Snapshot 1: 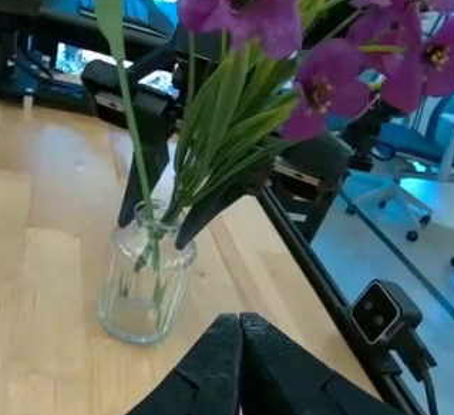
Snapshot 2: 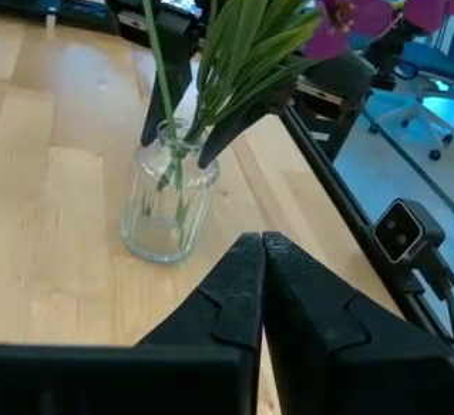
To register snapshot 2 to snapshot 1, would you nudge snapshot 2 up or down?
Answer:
down
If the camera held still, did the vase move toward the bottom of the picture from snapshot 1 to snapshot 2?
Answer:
no
